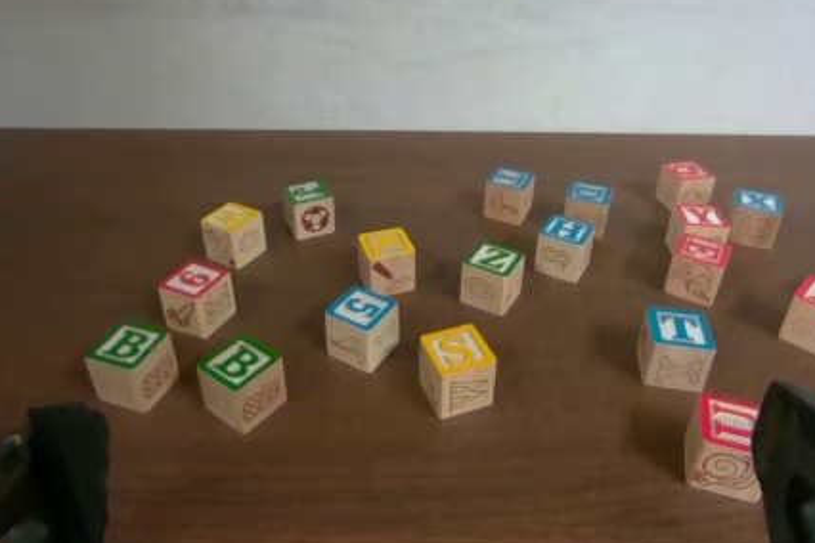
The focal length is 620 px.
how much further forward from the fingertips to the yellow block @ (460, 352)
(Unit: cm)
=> 17.4 cm
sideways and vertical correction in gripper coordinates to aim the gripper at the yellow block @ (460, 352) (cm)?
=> right by 2.4 cm; down by 12.5 cm
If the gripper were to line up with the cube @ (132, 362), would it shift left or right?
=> left
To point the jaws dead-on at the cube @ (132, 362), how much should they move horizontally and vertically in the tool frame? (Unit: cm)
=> left by 13.4 cm; down by 12.3 cm
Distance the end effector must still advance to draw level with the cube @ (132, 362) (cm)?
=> 16.3 cm
